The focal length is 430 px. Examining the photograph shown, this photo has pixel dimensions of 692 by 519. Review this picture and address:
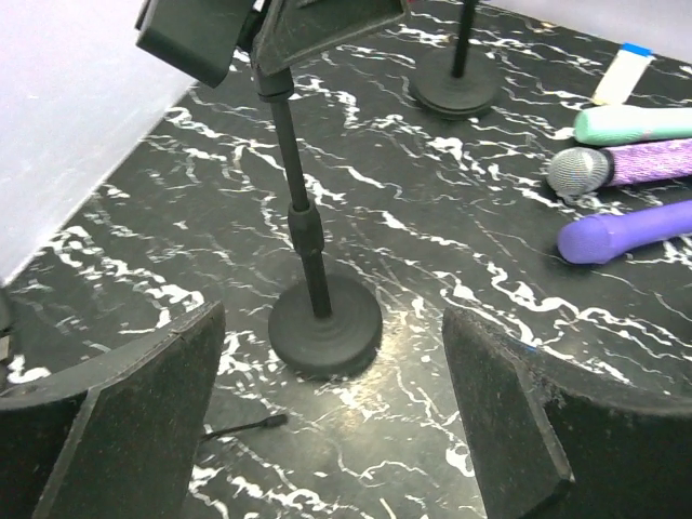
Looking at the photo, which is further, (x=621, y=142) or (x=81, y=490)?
(x=621, y=142)

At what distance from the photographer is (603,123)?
0.463m

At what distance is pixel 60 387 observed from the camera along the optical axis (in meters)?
0.074

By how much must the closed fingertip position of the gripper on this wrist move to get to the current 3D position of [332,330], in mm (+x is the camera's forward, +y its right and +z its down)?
(244, -3, 44)

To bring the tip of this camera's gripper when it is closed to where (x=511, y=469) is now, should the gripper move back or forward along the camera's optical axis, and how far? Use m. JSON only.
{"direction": "back", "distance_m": 0.058}

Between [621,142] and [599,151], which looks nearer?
[599,151]

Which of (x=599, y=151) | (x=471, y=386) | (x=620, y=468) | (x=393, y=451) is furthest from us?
(x=599, y=151)

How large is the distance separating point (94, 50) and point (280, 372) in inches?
15.79

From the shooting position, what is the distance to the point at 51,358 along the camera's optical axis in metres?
0.442

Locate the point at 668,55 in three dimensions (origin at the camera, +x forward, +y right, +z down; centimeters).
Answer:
(54.6, 43.1, -27.0)

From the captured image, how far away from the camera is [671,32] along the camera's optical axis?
0.539 m

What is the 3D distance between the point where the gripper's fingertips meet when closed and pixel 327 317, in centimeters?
24.7

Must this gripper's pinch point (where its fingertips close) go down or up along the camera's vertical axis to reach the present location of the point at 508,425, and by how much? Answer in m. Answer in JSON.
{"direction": "down", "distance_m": 0.018}

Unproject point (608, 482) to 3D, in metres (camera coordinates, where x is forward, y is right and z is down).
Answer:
(0.062, 0.040, 0.032)

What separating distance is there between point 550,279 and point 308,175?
0.962ft

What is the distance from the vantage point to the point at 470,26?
468 millimetres

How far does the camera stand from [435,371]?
0.407 metres

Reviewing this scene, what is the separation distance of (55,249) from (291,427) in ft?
1.154

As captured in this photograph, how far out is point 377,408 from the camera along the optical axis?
39.8 centimetres

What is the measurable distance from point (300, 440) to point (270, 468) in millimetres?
35

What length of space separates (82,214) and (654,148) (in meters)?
0.655

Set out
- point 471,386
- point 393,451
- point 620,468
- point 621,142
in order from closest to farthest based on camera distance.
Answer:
1. point 620,468
2. point 471,386
3. point 393,451
4. point 621,142

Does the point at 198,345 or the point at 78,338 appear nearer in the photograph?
the point at 198,345

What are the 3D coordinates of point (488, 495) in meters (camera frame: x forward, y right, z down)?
(0.105, 0.038, 0.058)

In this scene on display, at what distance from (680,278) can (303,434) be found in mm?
408

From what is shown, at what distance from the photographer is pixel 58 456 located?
0.061 metres

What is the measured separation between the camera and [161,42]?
19.6cm
